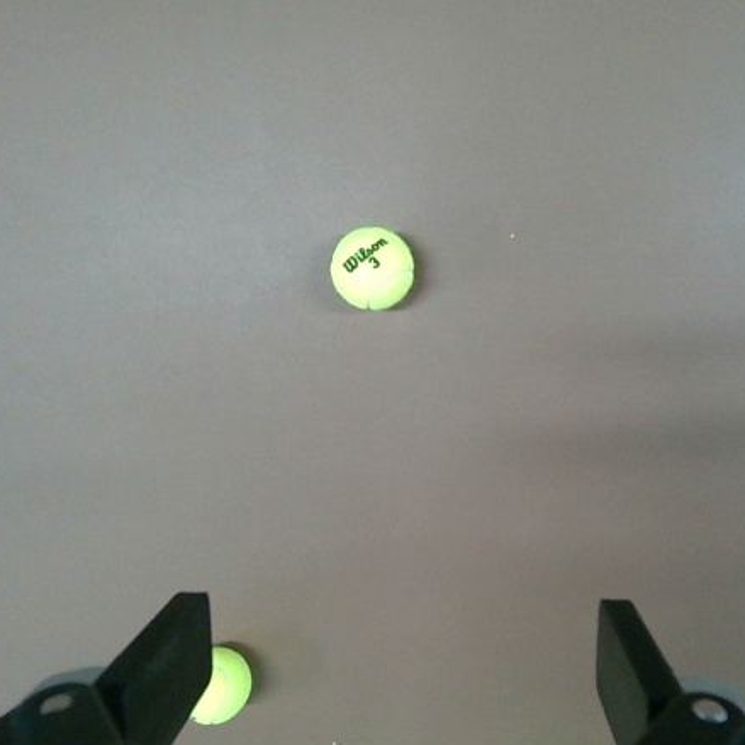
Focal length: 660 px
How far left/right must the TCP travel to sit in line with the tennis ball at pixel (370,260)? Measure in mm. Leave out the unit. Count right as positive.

-51

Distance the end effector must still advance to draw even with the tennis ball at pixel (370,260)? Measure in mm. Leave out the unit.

373

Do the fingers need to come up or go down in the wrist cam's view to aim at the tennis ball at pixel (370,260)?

up

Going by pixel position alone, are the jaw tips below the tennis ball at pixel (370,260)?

yes

